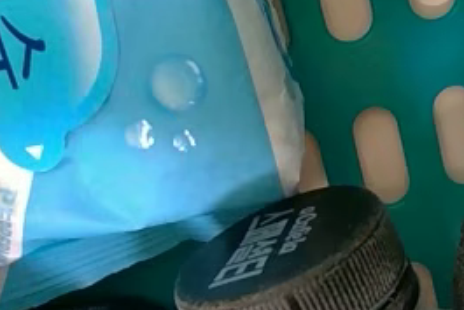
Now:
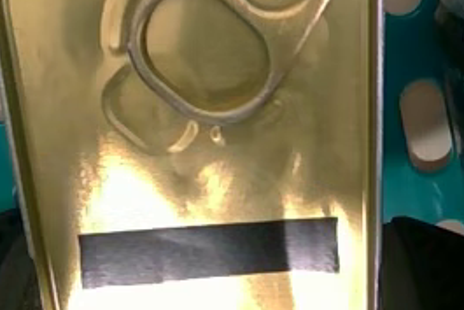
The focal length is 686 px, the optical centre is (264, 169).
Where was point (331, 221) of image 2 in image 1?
out of view
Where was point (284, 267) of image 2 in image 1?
out of view
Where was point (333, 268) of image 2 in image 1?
out of view
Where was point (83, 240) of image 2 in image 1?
out of view
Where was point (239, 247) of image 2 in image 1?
out of view
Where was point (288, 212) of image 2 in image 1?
out of view
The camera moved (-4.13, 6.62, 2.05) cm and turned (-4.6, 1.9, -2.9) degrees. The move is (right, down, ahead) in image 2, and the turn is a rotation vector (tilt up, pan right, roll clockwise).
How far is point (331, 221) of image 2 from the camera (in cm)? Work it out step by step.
Match in image 1: out of view, so can't triangulate
Depth by eye ≈ 11.0 cm
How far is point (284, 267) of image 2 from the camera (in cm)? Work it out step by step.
Match in image 1: out of view, so can't triangulate
Depth by eye ≈ 11.2 cm
